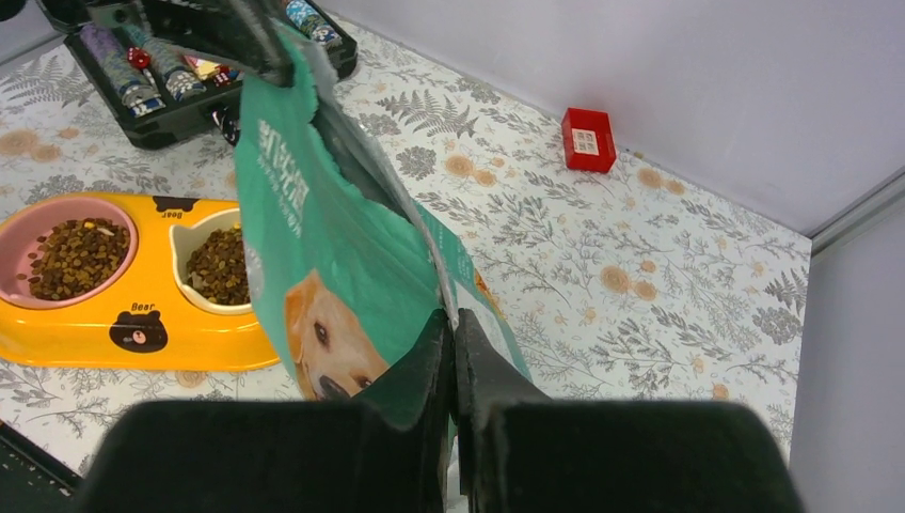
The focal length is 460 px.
(1) Determine the physical width of the red box at (589,144). Answer in centimetres. Round it. Just the number.
Solution: 7
(2) camera to the teal pouch at (356,262) distance pls
Answer in centimetres. Round it. Just the number.
Solution: 18
(3) distance from the red box at (589,144) to the teal pouch at (356,262), in centimetres? Round it. Just the number.
Solution: 59
(4) How far does the kibble at (218,278) lie from the point of view of this shot, in centimetres? Round it. Just the number.
Solution: 47
